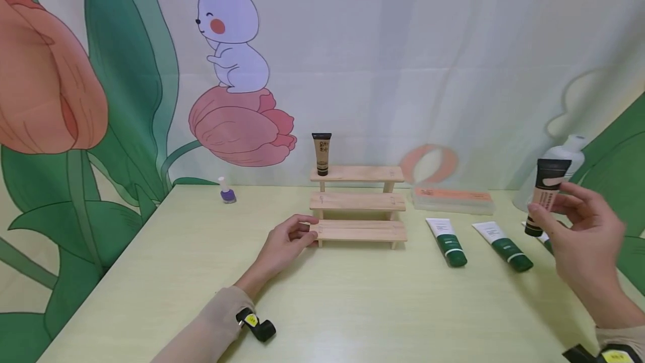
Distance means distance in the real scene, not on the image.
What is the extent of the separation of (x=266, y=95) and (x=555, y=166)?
1.646 ft

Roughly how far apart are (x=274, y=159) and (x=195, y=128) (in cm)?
19.4

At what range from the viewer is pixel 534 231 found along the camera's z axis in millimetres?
409

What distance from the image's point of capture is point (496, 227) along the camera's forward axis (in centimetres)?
57.4

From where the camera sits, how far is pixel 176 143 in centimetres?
63.1

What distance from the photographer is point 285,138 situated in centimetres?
60.5

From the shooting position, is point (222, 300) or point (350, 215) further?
point (350, 215)

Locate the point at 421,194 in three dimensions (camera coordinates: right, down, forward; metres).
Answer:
(0.252, 0.035, 0.660)

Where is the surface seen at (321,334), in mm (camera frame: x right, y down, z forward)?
(-2, 272, 420)

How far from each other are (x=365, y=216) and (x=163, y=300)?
447 mm

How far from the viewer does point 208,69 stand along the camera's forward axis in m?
0.491

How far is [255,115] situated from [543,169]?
0.520 metres

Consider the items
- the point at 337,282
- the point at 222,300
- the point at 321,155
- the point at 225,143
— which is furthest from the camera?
the point at 225,143

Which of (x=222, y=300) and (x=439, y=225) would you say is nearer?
(x=222, y=300)

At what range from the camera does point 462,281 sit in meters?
0.494

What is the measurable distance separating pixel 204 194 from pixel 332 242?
1.289ft

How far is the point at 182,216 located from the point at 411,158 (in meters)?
0.584

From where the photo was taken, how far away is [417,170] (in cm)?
66.0

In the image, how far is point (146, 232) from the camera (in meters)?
0.604

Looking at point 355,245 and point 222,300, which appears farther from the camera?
point 355,245

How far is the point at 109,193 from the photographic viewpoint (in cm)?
52.9

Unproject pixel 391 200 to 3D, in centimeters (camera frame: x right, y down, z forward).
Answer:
(14.7, 4.3, 55.7)

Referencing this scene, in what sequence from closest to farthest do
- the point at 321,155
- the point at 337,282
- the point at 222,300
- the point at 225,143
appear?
the point at 222,300
the point at 337,282
the point at 321,155
the point at 225,143
